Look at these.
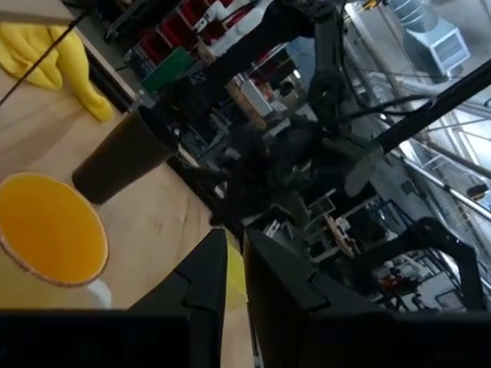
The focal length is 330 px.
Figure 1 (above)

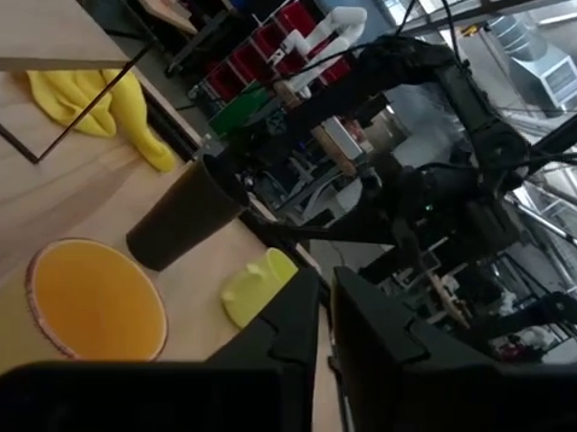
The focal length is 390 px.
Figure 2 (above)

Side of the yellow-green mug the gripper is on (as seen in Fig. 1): right
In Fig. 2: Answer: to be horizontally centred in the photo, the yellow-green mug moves right.
